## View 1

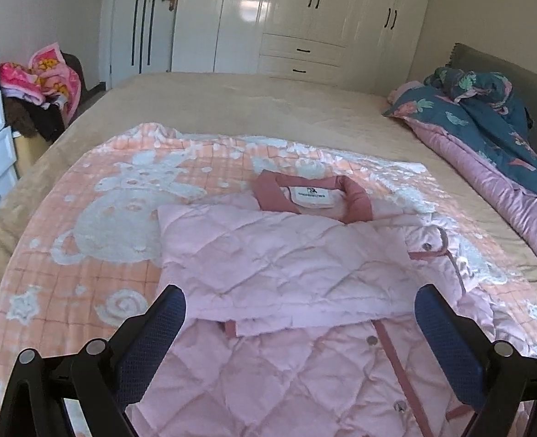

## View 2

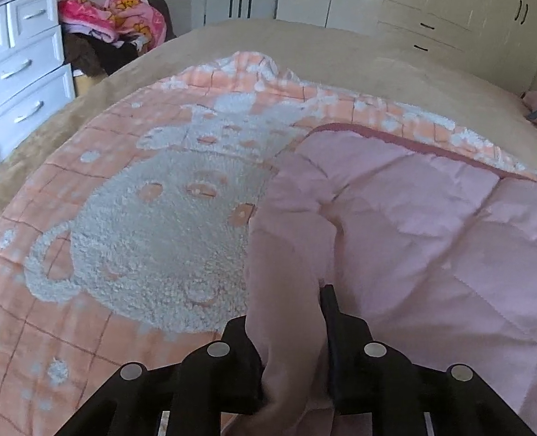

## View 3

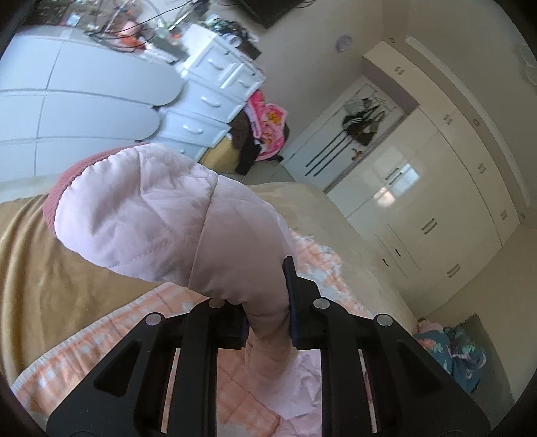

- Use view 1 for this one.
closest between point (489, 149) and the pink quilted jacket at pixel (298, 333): The pink quilted jacket at pixel (298, 333)
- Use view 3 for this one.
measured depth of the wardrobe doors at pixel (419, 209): 207.9 centimeters
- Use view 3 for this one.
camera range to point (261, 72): 107.1 centimeters
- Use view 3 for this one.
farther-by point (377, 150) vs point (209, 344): 217.5 centimeters
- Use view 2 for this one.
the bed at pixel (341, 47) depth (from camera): 80.8 centimeters
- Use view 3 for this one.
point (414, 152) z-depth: 200.9 centimeters
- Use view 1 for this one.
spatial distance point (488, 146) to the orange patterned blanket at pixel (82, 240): 131.0 centimeters
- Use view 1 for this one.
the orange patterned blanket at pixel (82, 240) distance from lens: 40.5 centimeters
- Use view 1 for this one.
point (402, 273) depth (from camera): 37.0 centimeters
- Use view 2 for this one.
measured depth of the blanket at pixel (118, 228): 22.3 centimeters
